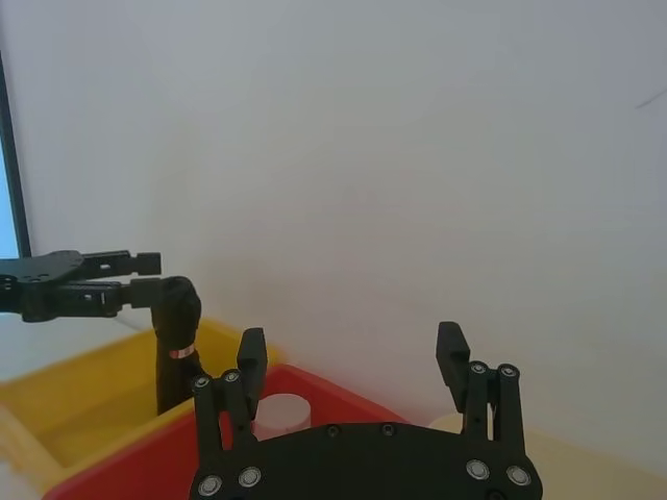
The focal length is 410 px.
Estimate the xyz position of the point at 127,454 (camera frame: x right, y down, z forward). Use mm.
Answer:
(-161, 160, 315)

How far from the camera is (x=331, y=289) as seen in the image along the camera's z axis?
449mm

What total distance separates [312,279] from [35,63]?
2.105 ft

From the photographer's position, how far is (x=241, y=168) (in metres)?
0.485

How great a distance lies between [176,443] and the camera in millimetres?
348

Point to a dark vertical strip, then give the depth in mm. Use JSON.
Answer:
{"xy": [8, 156], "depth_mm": 787}

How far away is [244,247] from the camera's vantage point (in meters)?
0.510

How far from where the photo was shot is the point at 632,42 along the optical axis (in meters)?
0.267

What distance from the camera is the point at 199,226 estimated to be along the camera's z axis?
0.546 meters

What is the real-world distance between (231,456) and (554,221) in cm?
29.6

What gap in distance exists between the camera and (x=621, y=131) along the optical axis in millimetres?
279

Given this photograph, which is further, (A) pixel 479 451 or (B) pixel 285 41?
(B) pixel 285 41

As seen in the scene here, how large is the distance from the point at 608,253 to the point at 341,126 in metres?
0.253

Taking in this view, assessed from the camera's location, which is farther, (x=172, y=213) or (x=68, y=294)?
(x=172, y=213)

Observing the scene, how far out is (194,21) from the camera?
48.1cm

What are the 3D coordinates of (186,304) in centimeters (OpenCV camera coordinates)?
(-15.0, 5.6, 41.2)

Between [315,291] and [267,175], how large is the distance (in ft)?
0.467

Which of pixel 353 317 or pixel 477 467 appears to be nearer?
pixel 477 467
